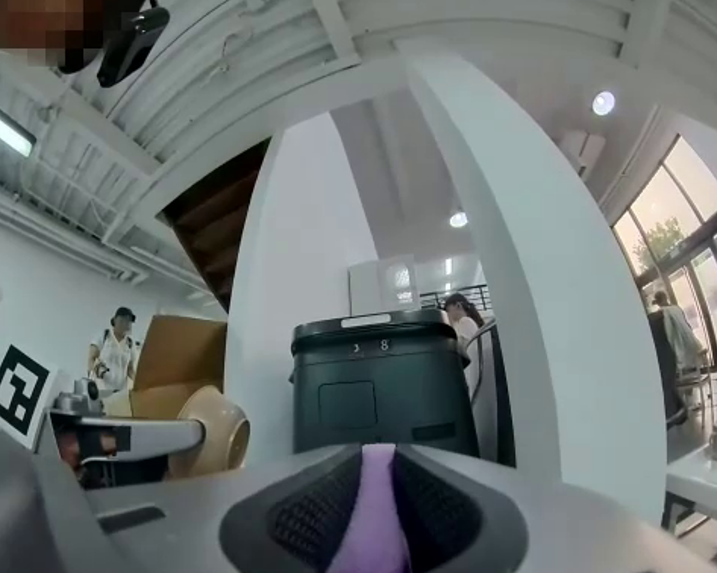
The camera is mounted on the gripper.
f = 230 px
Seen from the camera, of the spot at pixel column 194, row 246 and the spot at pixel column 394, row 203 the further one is the spot at pixel column 394, row 203.
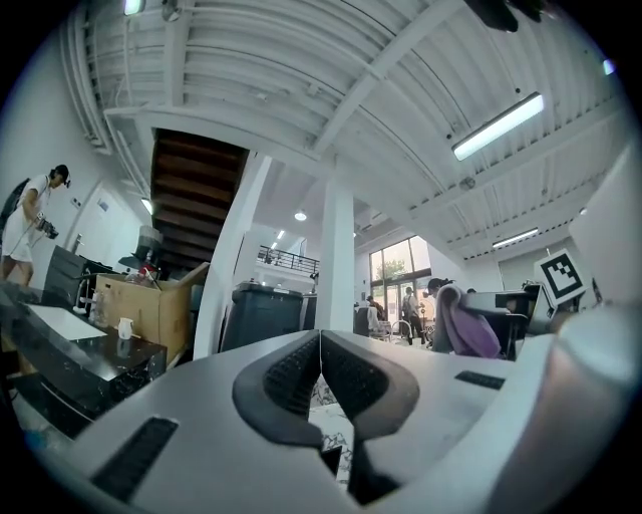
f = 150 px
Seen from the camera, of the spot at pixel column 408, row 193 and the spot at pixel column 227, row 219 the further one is the spot at pixel column 408, row 193.
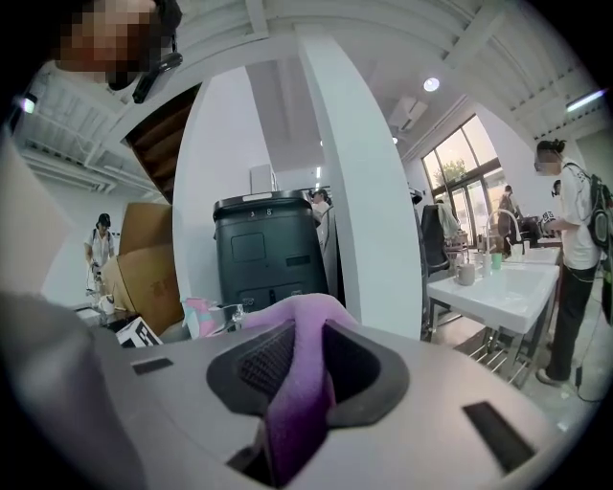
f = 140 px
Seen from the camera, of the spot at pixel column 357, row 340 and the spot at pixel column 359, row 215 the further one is the spot at pixel column 359, row 215.
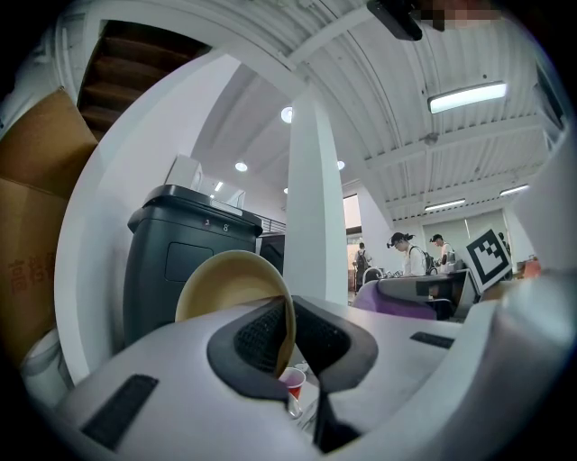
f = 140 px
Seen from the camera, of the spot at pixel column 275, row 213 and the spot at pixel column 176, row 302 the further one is the spot at pixel column 275, row 213.
